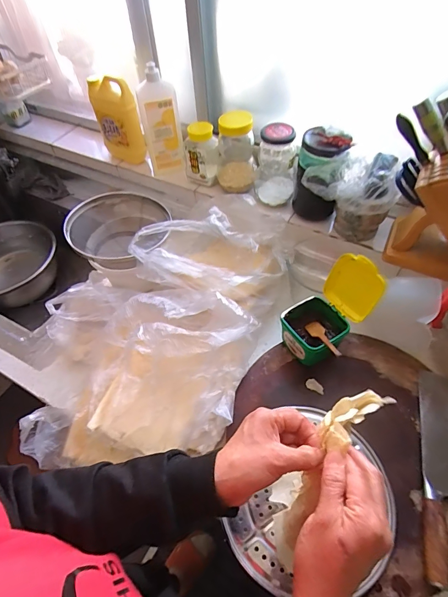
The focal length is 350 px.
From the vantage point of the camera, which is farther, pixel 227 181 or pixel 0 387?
pixel 0 387

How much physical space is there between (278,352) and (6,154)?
1066 millimetres

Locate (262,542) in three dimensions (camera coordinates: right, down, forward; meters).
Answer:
(0.054, 0.337, 0.482)

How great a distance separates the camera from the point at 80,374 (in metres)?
0.680

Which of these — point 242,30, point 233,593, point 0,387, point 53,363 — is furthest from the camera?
point 0,387

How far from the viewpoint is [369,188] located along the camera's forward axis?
63.8 cm

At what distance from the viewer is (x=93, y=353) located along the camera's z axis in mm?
695

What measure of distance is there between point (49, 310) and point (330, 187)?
0.573 meters

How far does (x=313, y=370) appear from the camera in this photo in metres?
0.638

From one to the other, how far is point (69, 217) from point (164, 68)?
30.24 inches

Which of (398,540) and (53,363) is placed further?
(53,363)

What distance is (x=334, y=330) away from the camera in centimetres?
64.6

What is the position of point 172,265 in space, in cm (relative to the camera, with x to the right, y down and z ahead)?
(-9.4, -6.0, 63.5)

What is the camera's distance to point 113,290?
680mm

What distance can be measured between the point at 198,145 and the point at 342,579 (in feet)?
2.625

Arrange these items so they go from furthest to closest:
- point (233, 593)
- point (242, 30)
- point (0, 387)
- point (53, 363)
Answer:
point (0, 387)
point (233, 593)
point (242, 30)
point (53, 363)

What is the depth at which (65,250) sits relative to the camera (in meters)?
1.117

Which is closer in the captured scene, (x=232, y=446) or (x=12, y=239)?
(x=232, y=446)

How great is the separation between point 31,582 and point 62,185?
1088 mm

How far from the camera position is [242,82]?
0.882 meters

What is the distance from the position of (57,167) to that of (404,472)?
117.5cm

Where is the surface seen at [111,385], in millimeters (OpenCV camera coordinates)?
(-198, 153, 615)

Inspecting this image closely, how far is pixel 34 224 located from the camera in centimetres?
114.8
